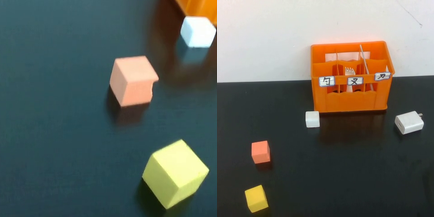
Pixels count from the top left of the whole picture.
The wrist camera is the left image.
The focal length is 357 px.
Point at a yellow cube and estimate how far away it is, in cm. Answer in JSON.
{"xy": [175, 172], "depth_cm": 29.5}
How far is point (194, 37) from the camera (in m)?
0.496
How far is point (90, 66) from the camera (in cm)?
42.5
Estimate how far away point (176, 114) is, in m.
0.398
